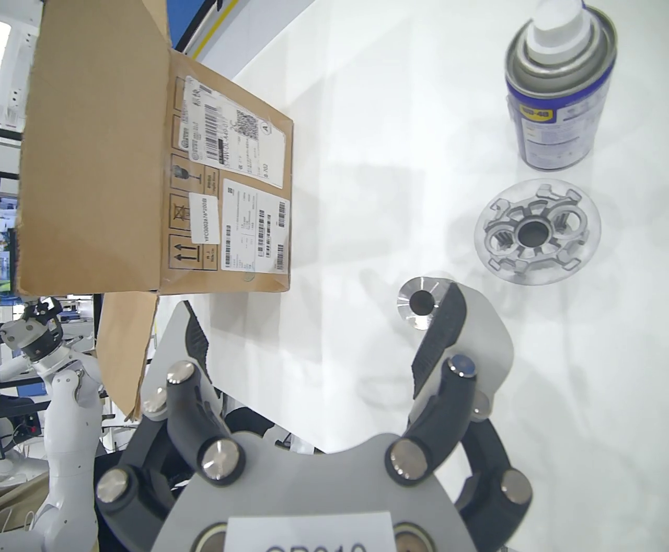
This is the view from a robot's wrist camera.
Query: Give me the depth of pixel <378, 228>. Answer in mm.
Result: approx. 261 millimeters
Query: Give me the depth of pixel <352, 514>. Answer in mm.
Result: approx. 49 millimeters
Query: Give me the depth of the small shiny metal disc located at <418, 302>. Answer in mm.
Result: approx. 182 millimeters
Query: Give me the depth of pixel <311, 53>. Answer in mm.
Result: approx. 325 millimeters
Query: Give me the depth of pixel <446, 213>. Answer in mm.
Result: approx. 216 millimeters
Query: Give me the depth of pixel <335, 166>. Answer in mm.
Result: approx. 300 millimeters
